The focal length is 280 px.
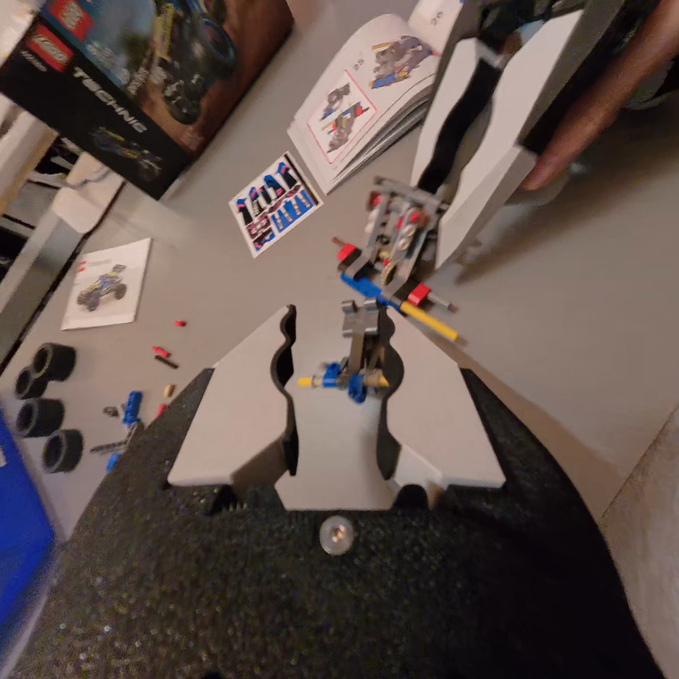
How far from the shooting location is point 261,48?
1.027ft

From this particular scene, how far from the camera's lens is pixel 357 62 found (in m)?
0.240

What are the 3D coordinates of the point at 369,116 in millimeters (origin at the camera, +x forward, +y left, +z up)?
(228, -24, 178)

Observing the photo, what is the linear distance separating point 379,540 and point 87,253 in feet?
1.609

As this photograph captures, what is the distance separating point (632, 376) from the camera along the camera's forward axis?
0.141 meters

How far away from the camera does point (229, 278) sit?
270 millimetres

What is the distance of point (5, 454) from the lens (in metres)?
0.325

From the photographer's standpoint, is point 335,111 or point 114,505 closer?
point 114,505

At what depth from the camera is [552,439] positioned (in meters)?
0.148

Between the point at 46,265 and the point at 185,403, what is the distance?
543 mm

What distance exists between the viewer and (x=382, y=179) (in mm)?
174

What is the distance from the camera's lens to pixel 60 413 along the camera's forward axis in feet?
1.043

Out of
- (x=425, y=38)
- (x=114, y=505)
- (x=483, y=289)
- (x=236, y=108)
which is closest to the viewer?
(x=114, y=505)

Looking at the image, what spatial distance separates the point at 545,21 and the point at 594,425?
0.581ft

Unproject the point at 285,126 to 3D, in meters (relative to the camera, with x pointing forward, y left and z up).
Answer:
(0.291, 0.055, 0.218)

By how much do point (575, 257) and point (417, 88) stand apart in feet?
0.536

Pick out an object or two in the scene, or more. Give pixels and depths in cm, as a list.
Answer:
- leaflet [106, 286]: 34.4 cm
- main lego chassis [395, 250]: 17.5 cm
- open instruction booklet [367, 106]: 22.9 cm
- small grey sub-assembly [358, 341]: 15.8 cm
- set box [139, 81]: 26.8 cm
- sticker sheet [275, 209]: 26.8 cm

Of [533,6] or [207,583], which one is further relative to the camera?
[533,6]
